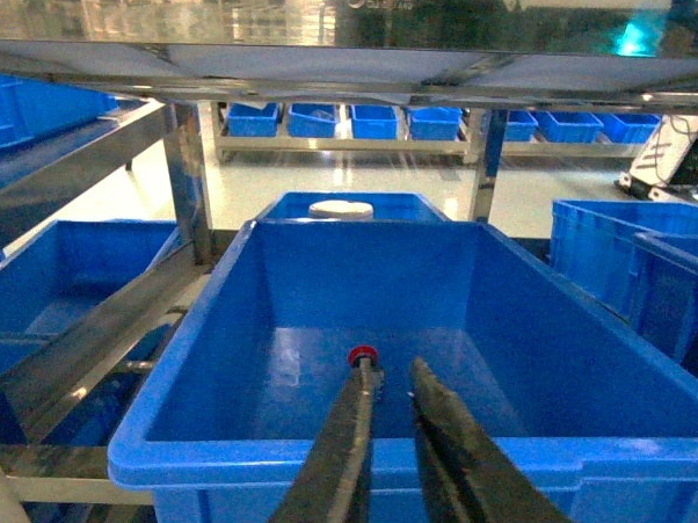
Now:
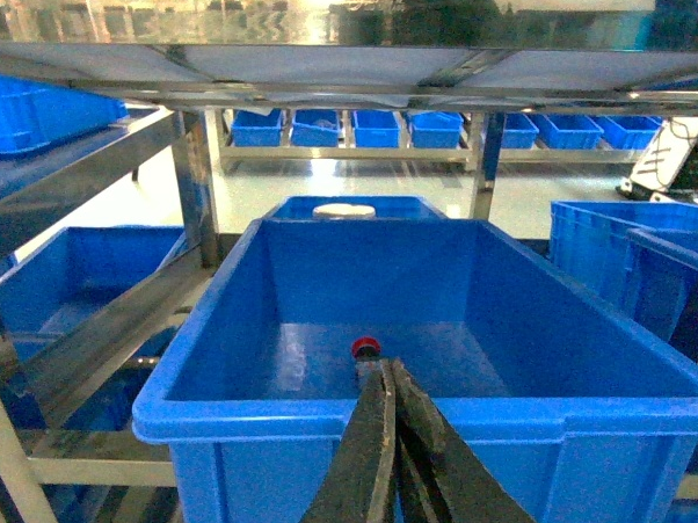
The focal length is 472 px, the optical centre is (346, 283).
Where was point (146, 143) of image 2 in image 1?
[136, 137]
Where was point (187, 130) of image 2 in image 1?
[179, 123]
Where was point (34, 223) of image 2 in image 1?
[14, 225]
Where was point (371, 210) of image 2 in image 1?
[369, 208]
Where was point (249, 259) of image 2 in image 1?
[242, 265]
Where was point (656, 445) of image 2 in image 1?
[678, 492]
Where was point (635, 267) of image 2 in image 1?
[641, 273]
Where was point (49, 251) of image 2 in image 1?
[38, 245]
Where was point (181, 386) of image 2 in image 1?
[163, 420]
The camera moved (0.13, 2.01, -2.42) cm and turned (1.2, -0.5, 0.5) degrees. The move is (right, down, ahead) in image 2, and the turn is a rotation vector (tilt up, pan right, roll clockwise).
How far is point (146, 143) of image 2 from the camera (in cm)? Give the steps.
Match in image 1: (136, 137)
Lens distortion: small
Corrected for the turn = (136, 137) rotated by (-1.2, 0.5, -0.5) degrees = (141, 150)
Shift in y = 150 − 143 = 7 px, too small to triangulate
Estimated depth ≈ 85.6 cm
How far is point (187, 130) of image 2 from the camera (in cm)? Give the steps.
Match in image 1: (179, 123)
Lens distortion: small
Corrected for the turn = (179, 123) rotated by (-1.2, 0.5, -0.5) degrees = (183, 136)
Shift in y = 136 − 130 = 6 px, too small to triangulate
Estimated depth ≈ 100.3 cm
